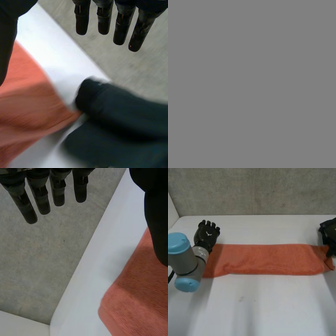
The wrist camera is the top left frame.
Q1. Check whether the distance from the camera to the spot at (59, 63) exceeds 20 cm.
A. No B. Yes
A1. B

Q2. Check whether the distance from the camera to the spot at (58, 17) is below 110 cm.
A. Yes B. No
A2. A

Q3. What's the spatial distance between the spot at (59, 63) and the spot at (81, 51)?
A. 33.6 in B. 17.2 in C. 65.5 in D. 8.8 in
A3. D

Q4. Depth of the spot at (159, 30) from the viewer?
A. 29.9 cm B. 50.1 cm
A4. B

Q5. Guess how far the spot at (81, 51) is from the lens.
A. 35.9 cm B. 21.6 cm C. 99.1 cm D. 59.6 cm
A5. D

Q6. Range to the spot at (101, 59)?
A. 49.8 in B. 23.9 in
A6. B

